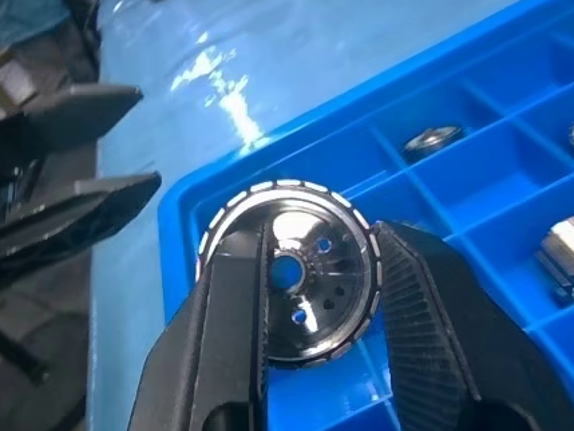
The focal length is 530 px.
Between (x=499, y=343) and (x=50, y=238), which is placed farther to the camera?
(x=50, y=238)

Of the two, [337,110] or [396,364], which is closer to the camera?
[396,364]

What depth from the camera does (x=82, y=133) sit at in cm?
25.3

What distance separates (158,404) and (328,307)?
51 mm

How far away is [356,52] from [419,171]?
0.231 m

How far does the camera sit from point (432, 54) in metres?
0.273

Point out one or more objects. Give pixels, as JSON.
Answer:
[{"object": "round roller", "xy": [289, 268]}]

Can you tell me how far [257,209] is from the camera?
110 mm

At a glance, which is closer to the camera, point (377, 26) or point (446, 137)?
point (446, 137)

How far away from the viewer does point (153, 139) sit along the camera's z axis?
1.609ft

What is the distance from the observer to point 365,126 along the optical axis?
0.280 m

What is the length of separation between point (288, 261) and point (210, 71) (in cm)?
47.6

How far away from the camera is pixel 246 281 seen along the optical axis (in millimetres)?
78

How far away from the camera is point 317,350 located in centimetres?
10.6

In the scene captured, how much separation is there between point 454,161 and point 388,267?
0.171m

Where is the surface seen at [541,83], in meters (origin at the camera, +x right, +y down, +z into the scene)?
(0.140, -0.073, 0.291)

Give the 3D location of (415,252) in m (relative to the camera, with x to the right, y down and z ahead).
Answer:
(0.020, 0.006, 0.086)

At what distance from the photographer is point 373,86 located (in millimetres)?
273
